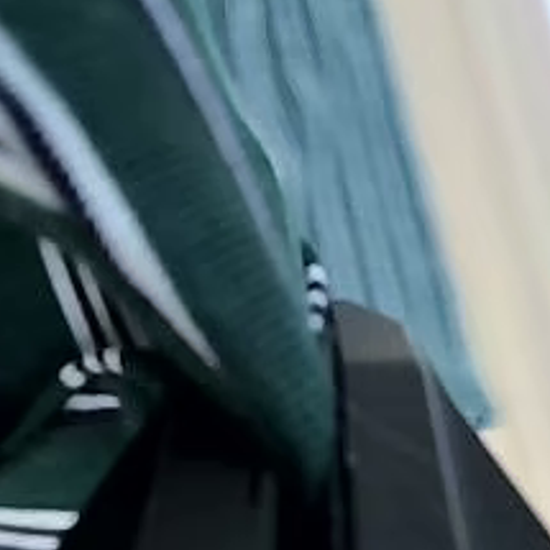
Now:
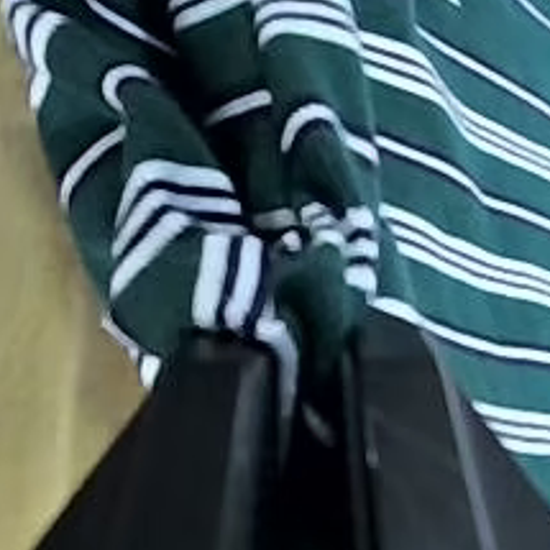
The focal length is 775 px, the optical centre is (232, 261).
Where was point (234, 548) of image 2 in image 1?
on the gripper
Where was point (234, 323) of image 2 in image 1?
moved
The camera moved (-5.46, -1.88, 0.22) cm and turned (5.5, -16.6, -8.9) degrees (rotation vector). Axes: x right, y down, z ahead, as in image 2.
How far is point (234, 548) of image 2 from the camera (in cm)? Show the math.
Match in image 1: it moves with the camera, so can't triangulate
Estimated depth ≈ 6.1 cm
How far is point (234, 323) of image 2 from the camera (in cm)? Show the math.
Match in image 1: it moved, so can't triangulate
Estimated depth ≈ 8.0 cm
